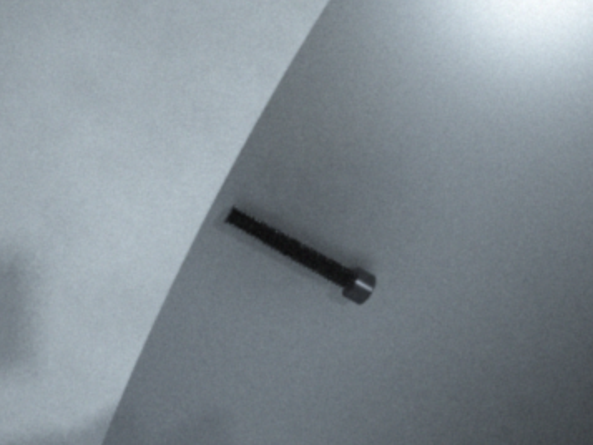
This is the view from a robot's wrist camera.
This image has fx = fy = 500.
1. Now find how far the point at x=477, y=165 is from the bolt @ x=308, y=256. Give it in centimeters.
Roughly 6.9 cm
2. Can you estimate how far the point at x=132, y=166 is from the point at x=306, y=261 (centimeters)?
Roughly 7.1 cm
3. Say the depth of the bolt @ x=308, y=256. Give it in centimeters.
Roughly 17.4 cm
